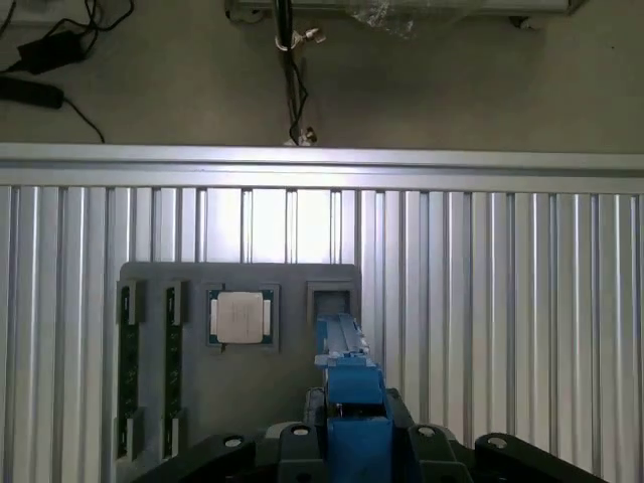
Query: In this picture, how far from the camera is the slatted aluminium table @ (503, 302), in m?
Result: About 0.356 m.
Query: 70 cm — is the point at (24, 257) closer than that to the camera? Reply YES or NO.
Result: YES.
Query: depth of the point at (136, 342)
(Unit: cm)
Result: About 32.5 cm.
